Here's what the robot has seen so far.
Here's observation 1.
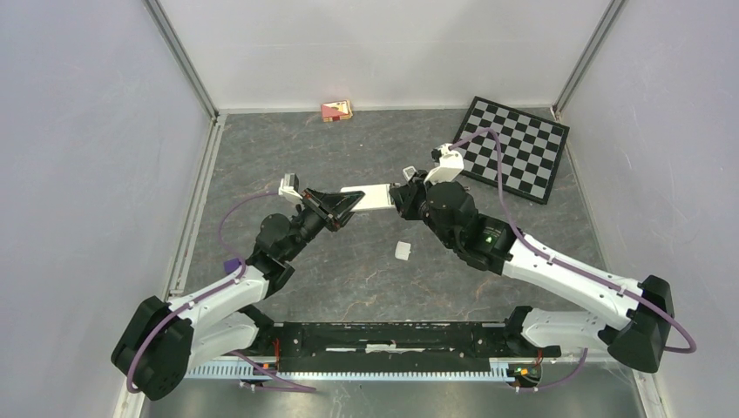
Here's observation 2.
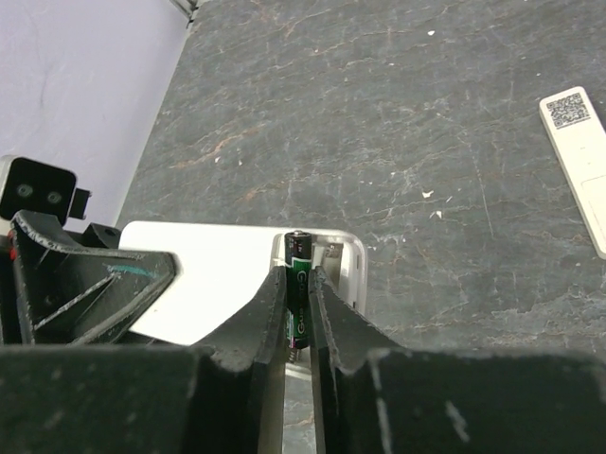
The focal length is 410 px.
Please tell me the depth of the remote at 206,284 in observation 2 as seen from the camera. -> 0.171 m
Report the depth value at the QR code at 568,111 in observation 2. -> 0.348 m
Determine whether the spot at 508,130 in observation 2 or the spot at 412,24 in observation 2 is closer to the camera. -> the spot at 508,130 in observation 2
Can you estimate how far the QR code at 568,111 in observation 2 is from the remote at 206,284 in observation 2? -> 0.344 m
